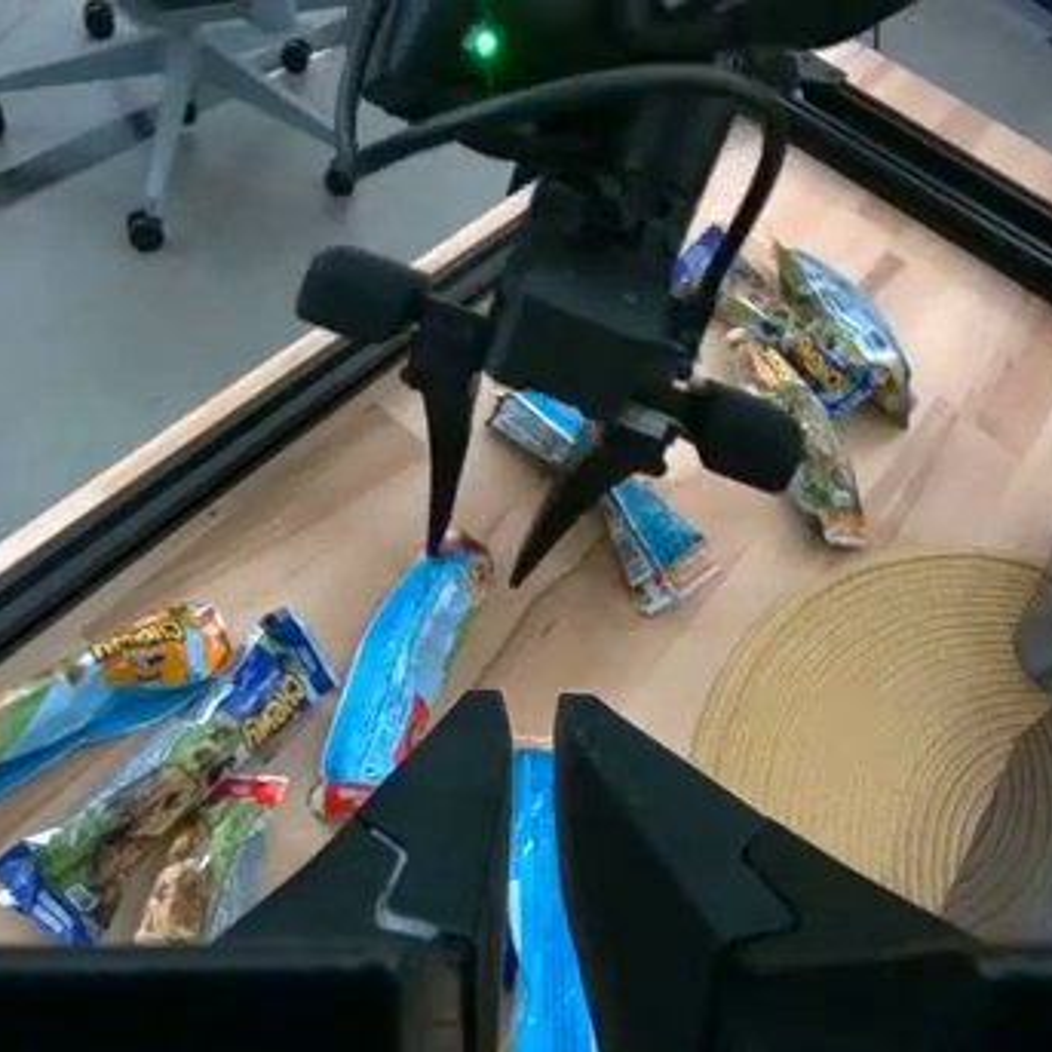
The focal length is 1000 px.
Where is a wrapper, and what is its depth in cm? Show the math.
Position in the image: (409, 645)
Endpoints: (336, 818), (456, 539)
Span in the image = sqrt((456 - 336)^2 + (818 - 539)^2) = 304 px
Physical span ≈ 12.0 cm
Distance = focal length * physical span / span in the image = 1000 * 12.0 / 304 = 39.5 cm
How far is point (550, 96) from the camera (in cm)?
29.4
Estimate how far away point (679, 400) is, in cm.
36.3
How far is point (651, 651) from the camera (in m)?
0.421
